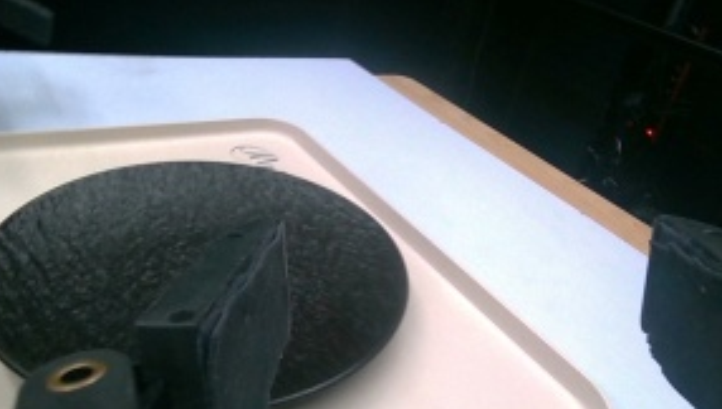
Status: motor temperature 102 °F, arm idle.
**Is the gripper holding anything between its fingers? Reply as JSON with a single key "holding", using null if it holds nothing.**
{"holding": null}

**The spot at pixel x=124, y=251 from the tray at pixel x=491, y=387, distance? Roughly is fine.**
~8 inches

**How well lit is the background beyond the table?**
Very dark

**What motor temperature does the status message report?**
The status message reports a motor temperature of 102 °F.

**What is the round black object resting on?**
A pale, cream-coloured tray

